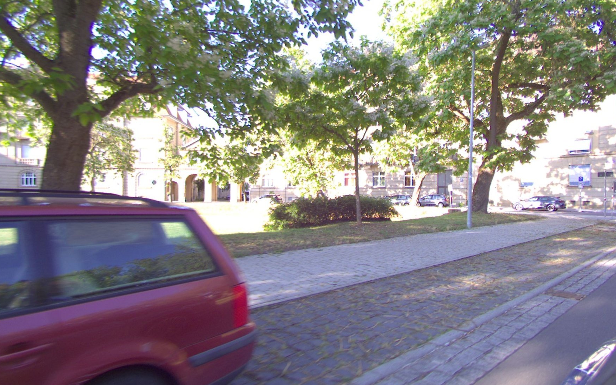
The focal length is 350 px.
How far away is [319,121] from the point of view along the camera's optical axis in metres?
11.6

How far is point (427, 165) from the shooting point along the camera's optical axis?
1806 centimetres

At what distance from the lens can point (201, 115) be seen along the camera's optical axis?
30.5 feet

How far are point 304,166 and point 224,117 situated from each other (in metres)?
22.9

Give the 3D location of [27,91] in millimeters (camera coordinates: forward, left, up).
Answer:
(6088, 4927, 1699)

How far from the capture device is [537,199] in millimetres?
34826

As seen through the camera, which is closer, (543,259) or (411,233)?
(543,259)

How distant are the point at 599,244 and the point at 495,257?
4.69m

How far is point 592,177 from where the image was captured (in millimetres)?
36024

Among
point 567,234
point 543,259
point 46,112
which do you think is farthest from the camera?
point 567,234

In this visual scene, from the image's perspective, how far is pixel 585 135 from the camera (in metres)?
36.4

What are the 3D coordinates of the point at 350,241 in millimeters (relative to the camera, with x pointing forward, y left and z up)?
(9551, -1162, -1287)

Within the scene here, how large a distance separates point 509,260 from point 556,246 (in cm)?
318

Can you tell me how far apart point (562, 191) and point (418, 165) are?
29.0 metres

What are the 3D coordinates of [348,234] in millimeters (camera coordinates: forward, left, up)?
(10221, -1191, -1195)

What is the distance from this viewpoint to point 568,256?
27.6 feet

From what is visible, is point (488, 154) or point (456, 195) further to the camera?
point (456, 195)

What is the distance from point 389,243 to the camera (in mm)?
9457

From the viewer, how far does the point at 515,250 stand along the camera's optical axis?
9.22 m

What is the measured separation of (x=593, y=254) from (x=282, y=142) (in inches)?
328

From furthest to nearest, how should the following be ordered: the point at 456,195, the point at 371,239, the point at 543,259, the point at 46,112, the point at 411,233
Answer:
the point at 456,195, the point at 411,233, the point at 371,239, the point at 543,259, the point at 46,112

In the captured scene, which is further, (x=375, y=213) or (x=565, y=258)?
(x=375, y=213)

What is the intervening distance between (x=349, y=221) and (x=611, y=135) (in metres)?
36.7
